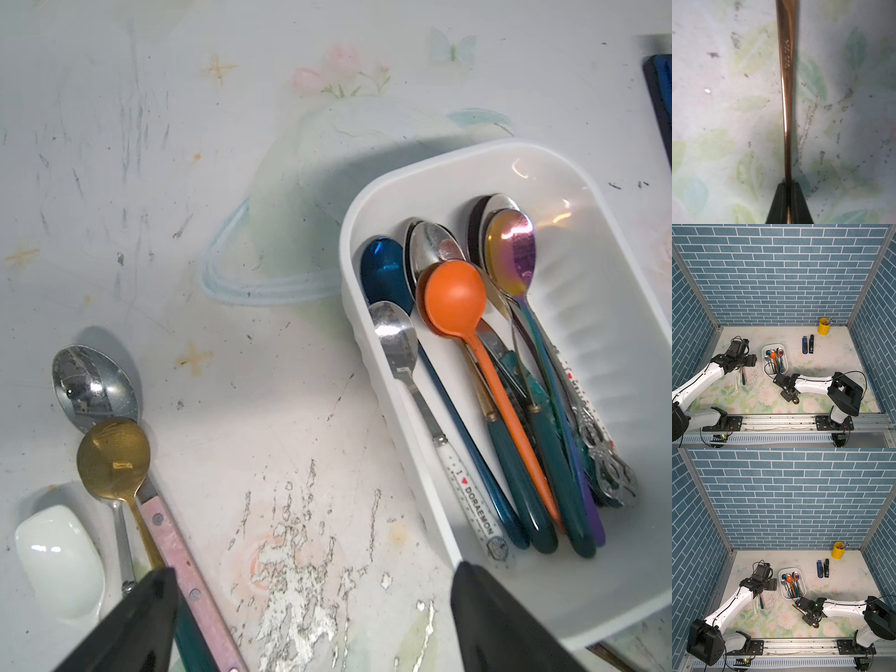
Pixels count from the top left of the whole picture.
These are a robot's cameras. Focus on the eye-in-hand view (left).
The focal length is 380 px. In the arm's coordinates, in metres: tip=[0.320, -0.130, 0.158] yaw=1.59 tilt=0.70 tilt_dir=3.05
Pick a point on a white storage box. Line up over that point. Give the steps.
White storage box: at (650, 406)
Spot straight below the gripper: (293, 494)
Error right in the picture ≈ 0.212 m
Error up in the picture ≈ 0.049 m
Picture right, in the arm's axes = (cos(yaw), sin(yaw)) = (cos(1.59), sin(1.59)) = (-0.019, 1.000)
Picture up, in the arm's axes = (-sin(yaw), cos(yaw)) = (-1.000, -0.019)
Move = error right × picture right + error up × picture up = 0.212 × (-0.019, 1.000) + 0.049 × (-1.000, -0.019) = (-0.053, 0.211) m
Goal = tip + move = (0.320, -0.130) + (-0.053, 0.211) = (0.267, 0.081) m
Distance to move = √((-0.053)² + 0.211²) = 0.218 m
Already lined up (within 0.02 m)? 0.218 ≥ 0.02, so no
